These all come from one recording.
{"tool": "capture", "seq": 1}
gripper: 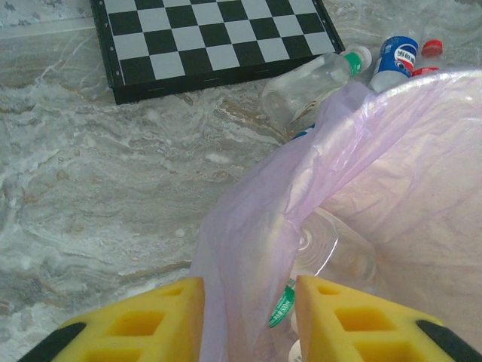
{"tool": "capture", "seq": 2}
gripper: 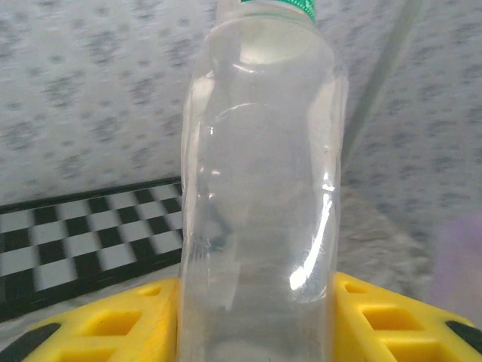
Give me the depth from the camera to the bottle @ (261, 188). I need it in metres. Seen from the camera, the bottle @ (261, 188) lies at a depth of 0.077 metres.
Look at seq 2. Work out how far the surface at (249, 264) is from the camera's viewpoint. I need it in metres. The camera's distance to the surface at (249, 264) comes out to 0.073 metres.
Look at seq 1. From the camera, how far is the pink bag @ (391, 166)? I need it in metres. The depth at the pink bag @ (391, 166) is 0.202 metres.
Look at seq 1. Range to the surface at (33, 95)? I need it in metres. The surface at (33, 95) lies at roughly 0.399 metres from the camera.
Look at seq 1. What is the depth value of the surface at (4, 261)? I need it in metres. The distance from the camera to the surface at (4, 261) is 0.335 metres.
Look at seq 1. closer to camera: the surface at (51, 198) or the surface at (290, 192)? The nearer to the camera, of the surface at (51, 198) and the surface at (290, 192), is the surface at (290, 192).
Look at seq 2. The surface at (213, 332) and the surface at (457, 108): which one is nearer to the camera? Of the surface at (213, 332) and the surface at (457, 108), the shallower in depth is the surface at (213, 332).
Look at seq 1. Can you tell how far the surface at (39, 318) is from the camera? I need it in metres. The surface at (39, 318) lies at roughly 0.325 metres from the camera.
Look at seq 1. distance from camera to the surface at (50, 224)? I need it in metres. The range from the camera to the surface at (50, 224) is 0.355 metres.
